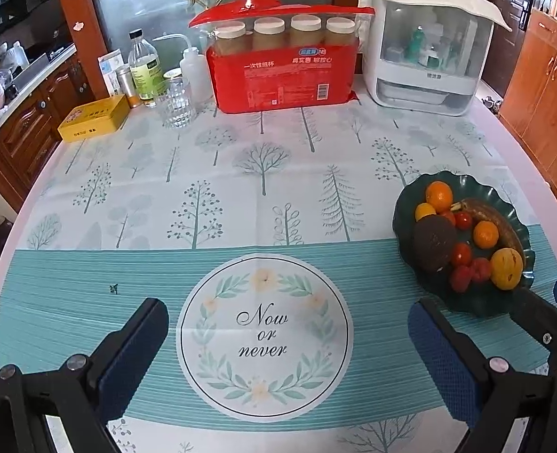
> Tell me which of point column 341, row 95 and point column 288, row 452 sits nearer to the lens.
point column 288, row 452
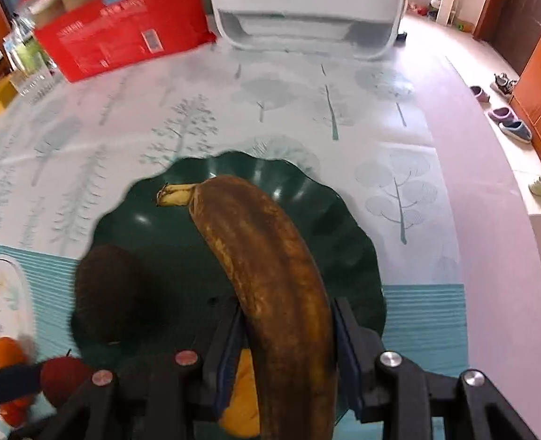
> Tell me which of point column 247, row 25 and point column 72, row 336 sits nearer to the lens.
point column 72, row 336
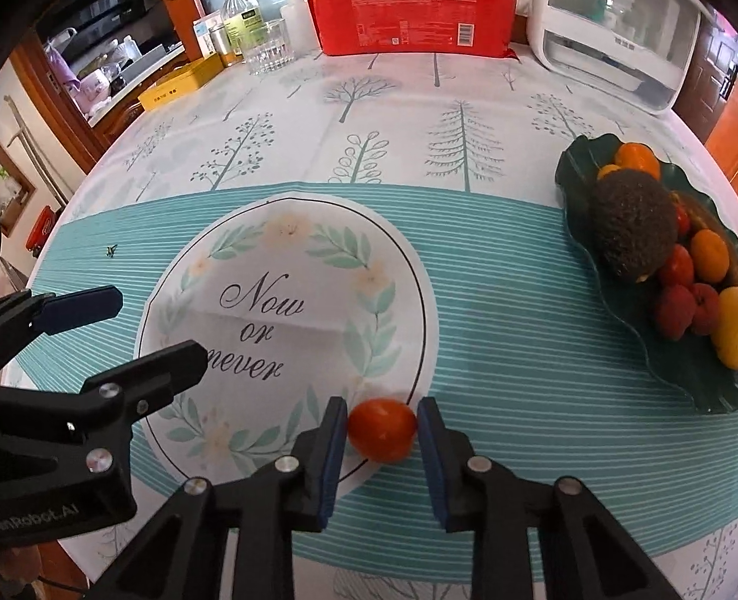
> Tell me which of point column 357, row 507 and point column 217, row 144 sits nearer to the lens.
point column 357, row 507
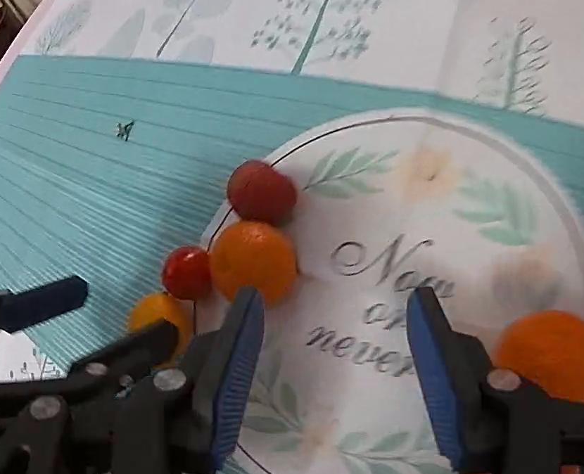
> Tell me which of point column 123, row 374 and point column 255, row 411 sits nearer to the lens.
point column 123, row 374
